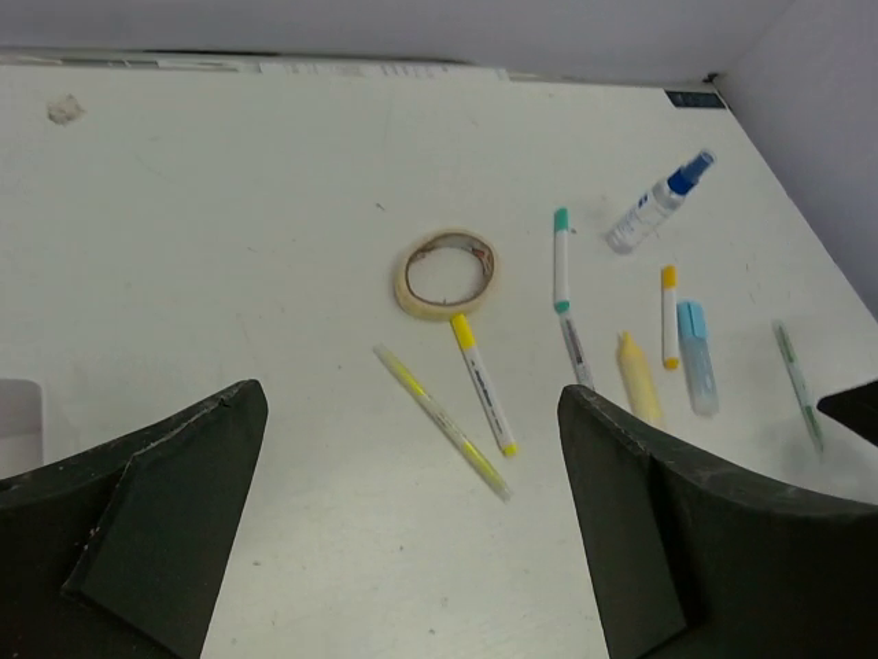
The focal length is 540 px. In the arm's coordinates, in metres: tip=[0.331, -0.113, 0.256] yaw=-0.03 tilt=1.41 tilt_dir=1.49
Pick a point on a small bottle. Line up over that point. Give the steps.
Small bottle: pixel (666, 198)
Going straight down, the gripper lands at: (300, 535)
Gap right in the picture ≈ 0.288 m
Gap up in the picture ≈ 0.300 m
Picture right, in the arm's axes = (cos(yaw), sin(yaw)) = (cos(-0.03), sin(-0.03)) = (1.000, -0.030)
Picture up, in the arm's axes = (-sin(yaw), cos(yaw)) = (0.030, 1.000)
Move = gap right × picture right + gap up × picture up = 0.288 × (1.000, -0.030) + 0.300 × (0.030, 1.000) = (0.297, 0.291) m
Target = tip + move = (0.331, -0.113) + (0.297, 0.291) = (0.628, 0.178) m
Length of the move = √(0.297² + 0.291²) = 0.416 m
Already lined up (within 0.02 m)? 0.416 ≥ 0.02, so no
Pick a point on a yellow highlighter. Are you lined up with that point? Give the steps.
Yellow highlighter: pixel (483, 385)
Going straight down, the gripper lands at: (300, 535)
Gap right in the picture ≈ 0.129 m
Gap up in the picture ≈ 0.122 m
Picture right, in the arm's axes = (cos(yaw), sin(yaw)) = (cos(-0.03), sin(-0.03)) = (1.000, -0.030)
Picture up, in the arm's axes = (-sin(yaw), cos(yaw)) = (0.030, 1.000)
Move = gap right × picture right + gap up × picture up = 0.129 × (1.000, -0.030) + 0.122 × (0.030, 1.000) = (0.133, 0.118) m
Target = tip + move = (0.331, -0.113) + (0.133, 0.118) = (0.464, 0.005) m
Length of the move = √(0.133² + 0.118²) = 0.178 m
Lined up (within 0.02 m)? 0.178 ≥ 0.02, so no
